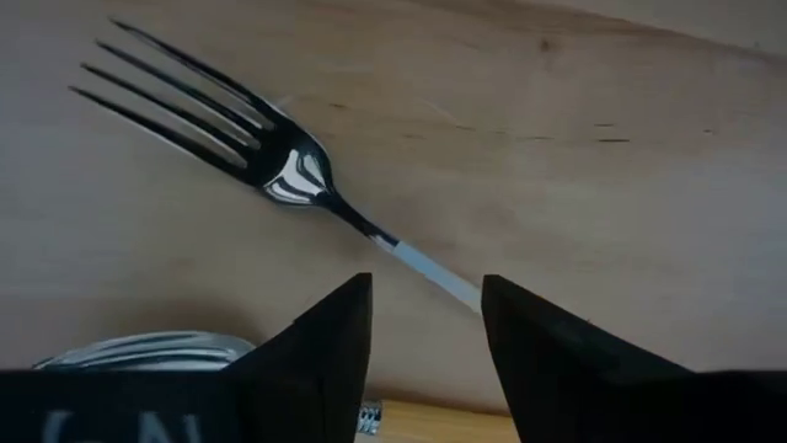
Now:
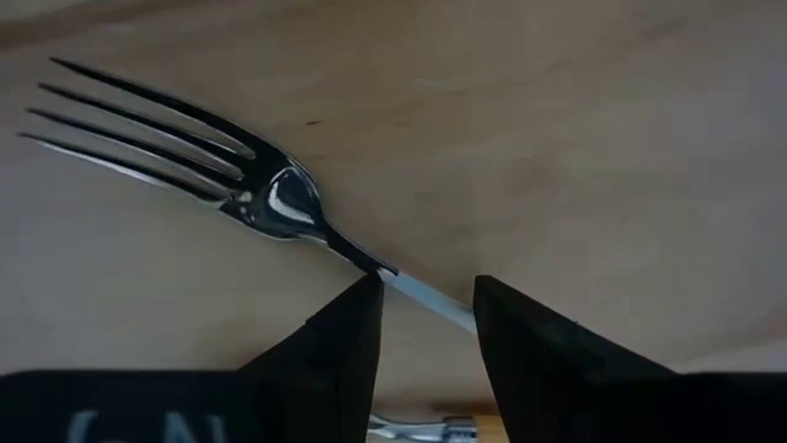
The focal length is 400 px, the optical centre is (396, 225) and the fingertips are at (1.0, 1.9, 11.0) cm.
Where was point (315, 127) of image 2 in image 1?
[333, 110]
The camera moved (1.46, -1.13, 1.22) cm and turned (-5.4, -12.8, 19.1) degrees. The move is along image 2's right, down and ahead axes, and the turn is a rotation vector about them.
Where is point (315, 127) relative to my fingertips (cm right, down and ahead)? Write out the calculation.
In image 1: (333, 110)
Lens distortion: small
Without the rotation = (333, 110) rotated by (5.4, 12.8, -19.1) degrees = (380, 84)
Shift in x = 380 - 315 = 65 px
Pixels from centre = 380 - 396 = -16 px
Depth = (focal length · move right - pixels from centre · move ahead) / shift = (400 · 1.46 - (-16) · 1.22) / 65 = (584 - (-19.52)) / 65 = 603.52 / 65 = 9.3 cm
Right of the camera = (x - centre x) · depth / focal length = (315 - 396) · 9.3 / 400 = -1.9 cm
Down from the camera = (y - centre y) · depth / focal length = (127 - 225) · 9.3 / 400 = -2.3 cm
From the fingertips = (right, down, depth) - fingertips = (-1.9, -2.3, 9.3) - (1.0, 1.9, 11.0) = (-2.9, -4.2, -1.7) cm
Between the fingers? no
